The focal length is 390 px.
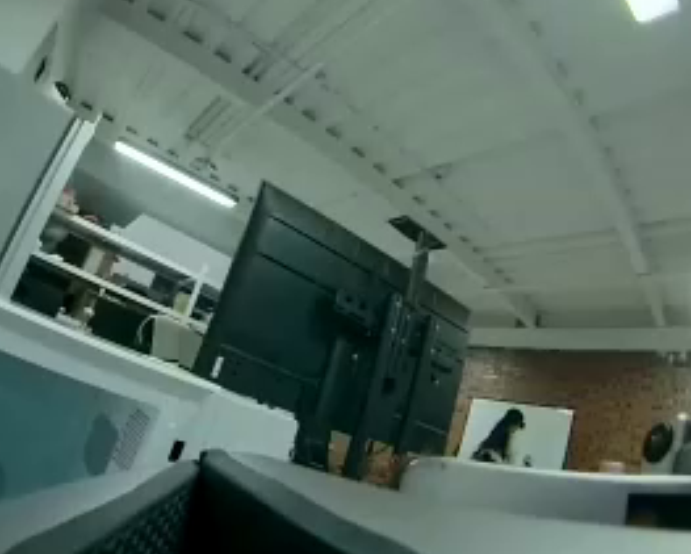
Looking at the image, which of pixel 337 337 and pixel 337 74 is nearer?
pixel 337 337

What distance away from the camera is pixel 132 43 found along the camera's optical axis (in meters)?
2.042

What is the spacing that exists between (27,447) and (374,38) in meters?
2.252

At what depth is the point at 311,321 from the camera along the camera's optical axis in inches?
52.64

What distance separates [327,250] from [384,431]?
668 mm

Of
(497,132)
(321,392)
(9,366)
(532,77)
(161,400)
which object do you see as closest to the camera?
(161,400)

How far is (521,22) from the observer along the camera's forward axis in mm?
1680

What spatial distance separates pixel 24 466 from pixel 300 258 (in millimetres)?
1045

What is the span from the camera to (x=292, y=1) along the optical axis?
6.051ft

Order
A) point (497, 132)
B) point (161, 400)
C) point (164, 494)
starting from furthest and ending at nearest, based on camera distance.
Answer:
point (497, 132) → point (161, 400) → point (164, 494)

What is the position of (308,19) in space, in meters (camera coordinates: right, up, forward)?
(-0.114, 1.371, 1.940)

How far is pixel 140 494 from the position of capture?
0.239ft

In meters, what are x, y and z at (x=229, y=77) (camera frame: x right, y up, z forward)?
(-0.669, 1.296, 2.318)

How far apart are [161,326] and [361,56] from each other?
1.798 metres

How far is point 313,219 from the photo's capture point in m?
1.414

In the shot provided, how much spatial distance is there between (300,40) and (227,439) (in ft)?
7.527

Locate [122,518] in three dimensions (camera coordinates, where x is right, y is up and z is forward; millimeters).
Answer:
(-40, -49, 62)

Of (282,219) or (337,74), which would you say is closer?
(282,219)

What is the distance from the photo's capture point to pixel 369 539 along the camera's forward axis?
0.071m

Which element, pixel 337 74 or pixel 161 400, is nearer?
pixel 161 400

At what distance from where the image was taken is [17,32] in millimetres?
1019

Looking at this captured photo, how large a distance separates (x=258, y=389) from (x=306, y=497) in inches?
45.86

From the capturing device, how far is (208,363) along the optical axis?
1.089 metres
